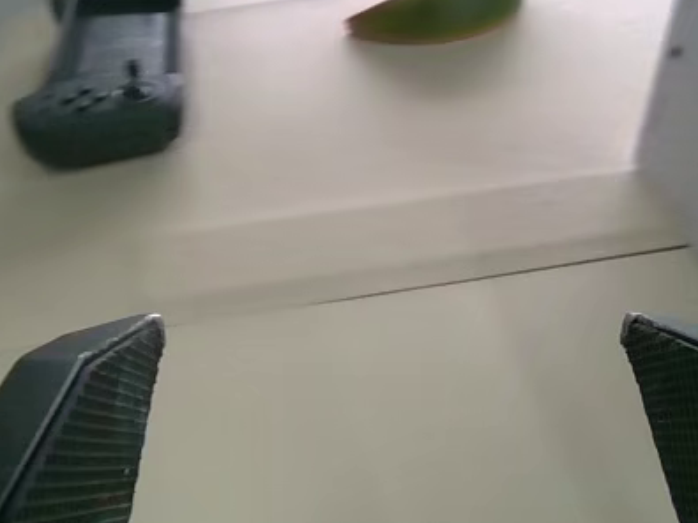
Looking through the camera, the green wedge at pixel [439, 0] is about 18.5 in away.
Looking at the spot at pixel [340, 202] and the spot at pixel [113, 34], what sits nearer the lens is the spot at pixel [340, 202].
Relative to the camera, the spot at pixel [220, 204] sits at a depth of 14.6 in.
The distance between the lens and the spot at pixel [373, 106] is 16.8 in.
A straight line from the spot at pixel [379, 204] to the green wedge at pixel [439, 0] would be 7.4 in long.
